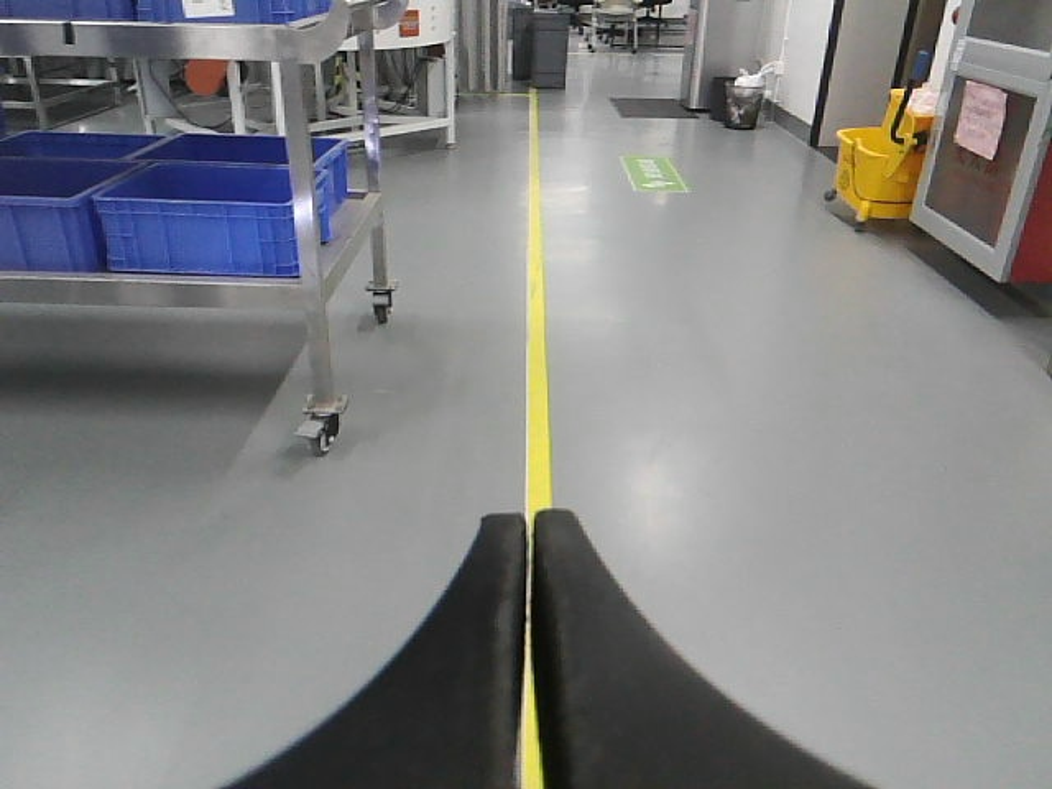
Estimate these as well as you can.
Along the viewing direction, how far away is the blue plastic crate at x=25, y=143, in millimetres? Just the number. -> 2184
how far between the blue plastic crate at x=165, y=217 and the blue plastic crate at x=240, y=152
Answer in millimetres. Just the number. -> 581
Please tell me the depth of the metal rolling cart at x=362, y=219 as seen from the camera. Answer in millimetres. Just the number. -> 2155
